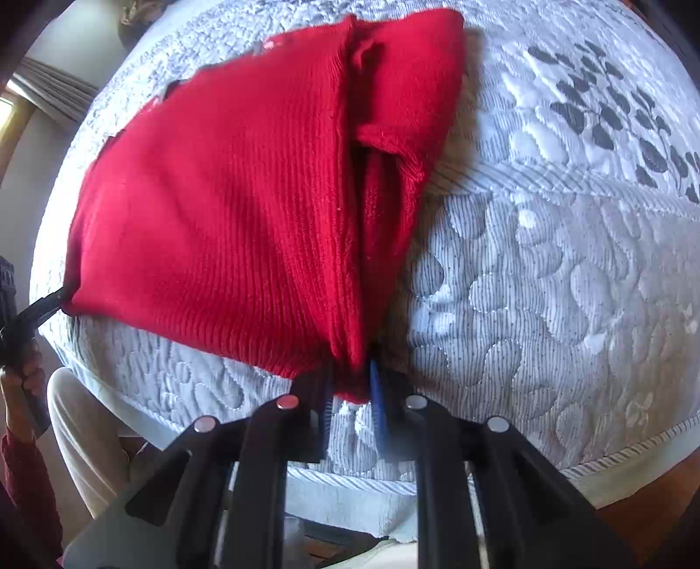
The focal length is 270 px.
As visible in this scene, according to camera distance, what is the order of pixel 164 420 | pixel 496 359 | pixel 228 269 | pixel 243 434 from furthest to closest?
pixel 164 420
pixel 228 269
pixel 496 359
pixel 243 434

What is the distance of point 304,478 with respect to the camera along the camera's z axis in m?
0.12

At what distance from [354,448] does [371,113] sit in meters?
0.16

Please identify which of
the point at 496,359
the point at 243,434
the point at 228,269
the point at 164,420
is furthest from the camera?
the point at 164,420

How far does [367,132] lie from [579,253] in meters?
0.11

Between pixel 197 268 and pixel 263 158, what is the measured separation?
6.9cm

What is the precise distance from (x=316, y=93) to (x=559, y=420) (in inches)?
8.13

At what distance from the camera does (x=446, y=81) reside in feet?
0.33

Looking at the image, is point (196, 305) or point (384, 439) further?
point (196, 305)

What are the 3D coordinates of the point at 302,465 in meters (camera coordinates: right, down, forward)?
(-0.027, 0.099, 0.125)

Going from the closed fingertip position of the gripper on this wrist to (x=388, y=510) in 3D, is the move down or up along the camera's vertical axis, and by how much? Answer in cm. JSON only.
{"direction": "down", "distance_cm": 9.2}

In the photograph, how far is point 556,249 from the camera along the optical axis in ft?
0.31

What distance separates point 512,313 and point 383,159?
8.6 cm

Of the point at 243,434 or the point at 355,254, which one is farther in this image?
the point at 355,254

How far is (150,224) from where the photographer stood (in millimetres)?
153

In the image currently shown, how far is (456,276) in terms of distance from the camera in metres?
0.11

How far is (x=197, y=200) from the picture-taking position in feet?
0.45

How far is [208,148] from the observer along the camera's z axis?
145mm

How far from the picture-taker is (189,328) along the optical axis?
12.3cm

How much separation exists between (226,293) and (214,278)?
0.51 inches

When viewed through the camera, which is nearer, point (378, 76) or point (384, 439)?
point (384, 439)

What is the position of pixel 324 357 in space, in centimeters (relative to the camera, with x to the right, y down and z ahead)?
(-1.1, 2.9, 11.0)

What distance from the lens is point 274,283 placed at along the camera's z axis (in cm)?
11.6

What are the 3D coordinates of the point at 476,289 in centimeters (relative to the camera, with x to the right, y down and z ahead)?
(5.4, 0.1, 10.7)

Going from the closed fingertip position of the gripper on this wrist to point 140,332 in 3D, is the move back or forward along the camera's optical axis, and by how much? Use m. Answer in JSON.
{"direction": "forward", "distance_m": 0.037}

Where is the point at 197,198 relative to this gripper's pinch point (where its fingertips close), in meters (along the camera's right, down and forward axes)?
(-0.094, -0.090, 0.008)

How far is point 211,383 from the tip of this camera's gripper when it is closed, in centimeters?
9.0
